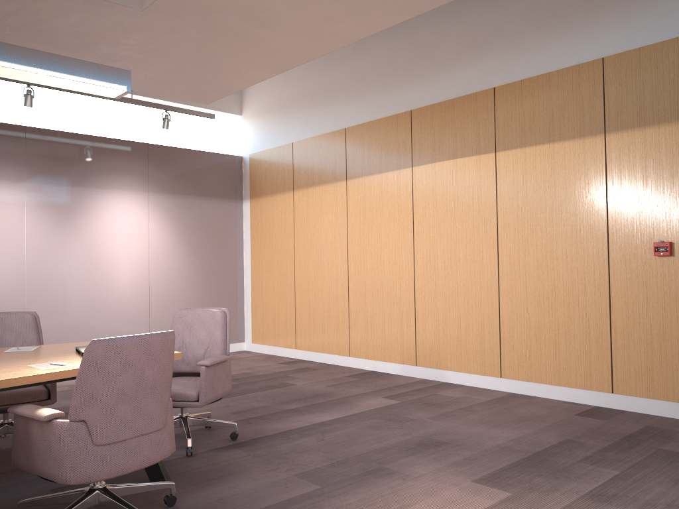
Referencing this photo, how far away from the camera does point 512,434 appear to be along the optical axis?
4.32 metres

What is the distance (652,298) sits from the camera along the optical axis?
15.8 feet

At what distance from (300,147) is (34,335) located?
4.61 m

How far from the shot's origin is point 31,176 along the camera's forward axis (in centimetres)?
716

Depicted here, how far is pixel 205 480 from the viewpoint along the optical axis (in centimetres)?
347

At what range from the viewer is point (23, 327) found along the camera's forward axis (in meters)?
4.46

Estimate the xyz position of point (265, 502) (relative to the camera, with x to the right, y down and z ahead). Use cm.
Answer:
(-39, 132, 312)

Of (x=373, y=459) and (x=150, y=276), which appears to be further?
(x=150, y=276)

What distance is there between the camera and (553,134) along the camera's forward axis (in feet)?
17.9

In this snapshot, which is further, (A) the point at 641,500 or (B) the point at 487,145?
(B) the point at 487,145

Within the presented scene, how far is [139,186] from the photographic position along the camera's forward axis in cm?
808

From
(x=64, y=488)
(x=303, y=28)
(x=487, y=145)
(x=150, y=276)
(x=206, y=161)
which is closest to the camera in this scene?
(x=64, y=488)

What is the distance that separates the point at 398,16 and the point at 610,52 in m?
2.04

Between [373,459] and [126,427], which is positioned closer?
[126,427]

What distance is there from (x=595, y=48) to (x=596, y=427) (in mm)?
3219

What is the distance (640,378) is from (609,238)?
1198 mm

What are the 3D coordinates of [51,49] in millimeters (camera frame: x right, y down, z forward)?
(-2383, -1697, 4864)

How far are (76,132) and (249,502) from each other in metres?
6.34

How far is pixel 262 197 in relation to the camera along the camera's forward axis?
882 cm

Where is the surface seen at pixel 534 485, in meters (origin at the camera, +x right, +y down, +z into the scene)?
(1.10, 1.30, 3.31)

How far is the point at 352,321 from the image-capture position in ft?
24.3

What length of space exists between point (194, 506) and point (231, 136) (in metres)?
7.22

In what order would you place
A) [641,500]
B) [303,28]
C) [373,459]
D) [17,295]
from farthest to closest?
[17,295] → [303,28] → [373,459] → [641,500]
